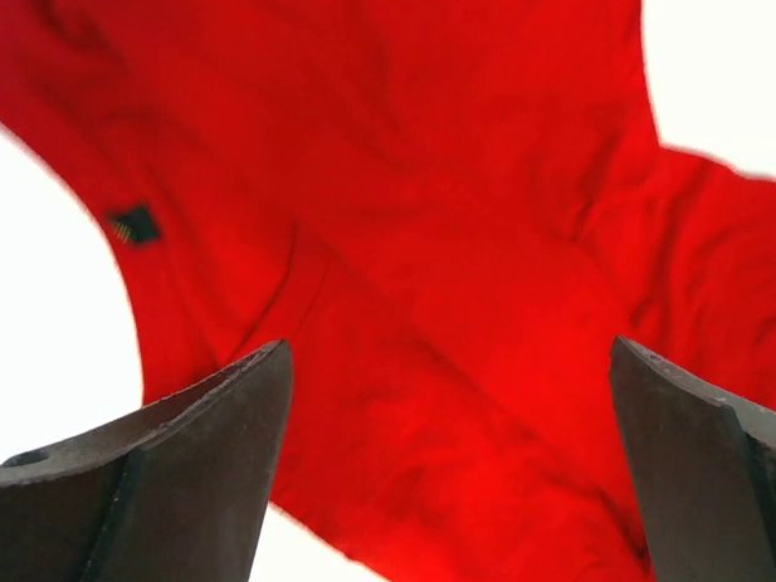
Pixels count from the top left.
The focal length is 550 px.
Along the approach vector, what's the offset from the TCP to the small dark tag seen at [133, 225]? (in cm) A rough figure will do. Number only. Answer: 8
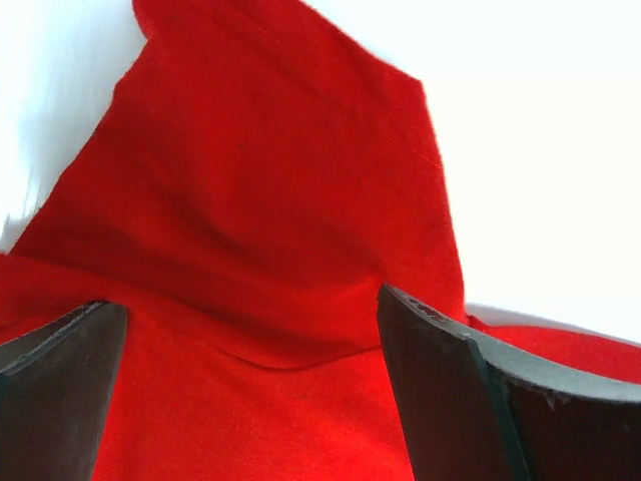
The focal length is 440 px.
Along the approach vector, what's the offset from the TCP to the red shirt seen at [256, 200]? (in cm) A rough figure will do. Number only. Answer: 2
